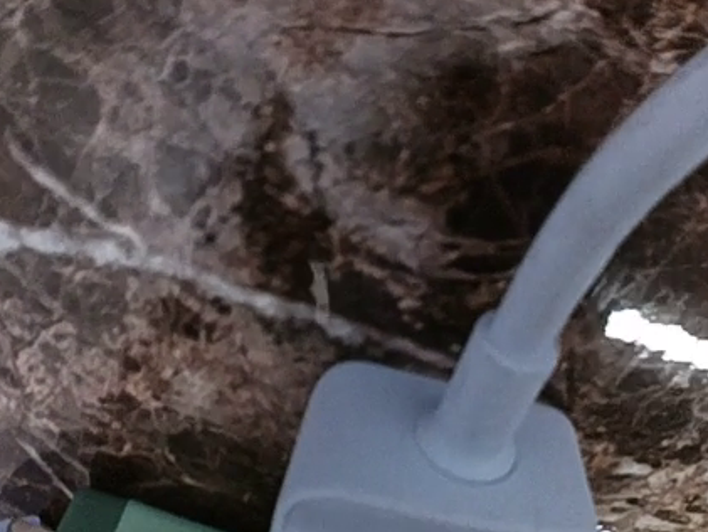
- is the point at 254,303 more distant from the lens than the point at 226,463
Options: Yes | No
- No
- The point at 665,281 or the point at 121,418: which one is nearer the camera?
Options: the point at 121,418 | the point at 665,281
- the point at 665,281
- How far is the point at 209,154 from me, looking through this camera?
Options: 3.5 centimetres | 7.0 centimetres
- 7.0 centimetres
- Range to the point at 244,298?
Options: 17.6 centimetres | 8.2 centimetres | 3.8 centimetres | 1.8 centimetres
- 8.2 centimetres
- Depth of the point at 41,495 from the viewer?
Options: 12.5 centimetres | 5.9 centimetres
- 12.5 centimetres
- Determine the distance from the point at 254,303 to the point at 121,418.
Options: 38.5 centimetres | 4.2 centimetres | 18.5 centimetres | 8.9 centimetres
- 4.2 centimetres
